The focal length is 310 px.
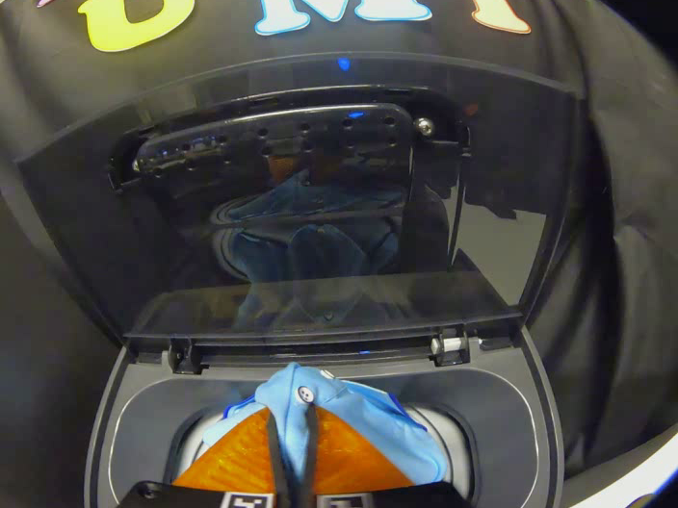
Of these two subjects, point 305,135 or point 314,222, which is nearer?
point 305,135

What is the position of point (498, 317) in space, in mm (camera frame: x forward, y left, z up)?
(239, -141, -60)

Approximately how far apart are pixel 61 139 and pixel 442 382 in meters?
0.37

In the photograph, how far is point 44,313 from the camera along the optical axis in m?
0.19

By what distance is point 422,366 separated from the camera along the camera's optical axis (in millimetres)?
229

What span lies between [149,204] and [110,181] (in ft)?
0.12

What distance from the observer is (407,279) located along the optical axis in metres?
0.22

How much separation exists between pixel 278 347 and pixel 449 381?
5.96 inches

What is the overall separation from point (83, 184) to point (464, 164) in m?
0.25

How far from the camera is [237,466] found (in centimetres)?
7.5

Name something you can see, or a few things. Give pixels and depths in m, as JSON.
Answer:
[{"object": "top-load washer", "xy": [524, 435], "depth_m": 0.163}]

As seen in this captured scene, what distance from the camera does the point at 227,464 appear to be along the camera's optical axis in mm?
75

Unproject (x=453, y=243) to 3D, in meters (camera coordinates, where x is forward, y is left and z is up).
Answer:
(0.205, -0.079, 0.009)

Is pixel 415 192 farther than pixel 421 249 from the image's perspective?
No

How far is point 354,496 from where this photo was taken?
0.186 feet

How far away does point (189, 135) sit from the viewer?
0.15 m

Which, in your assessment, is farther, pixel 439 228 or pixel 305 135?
pixel 439 228

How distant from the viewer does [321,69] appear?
0.431ft
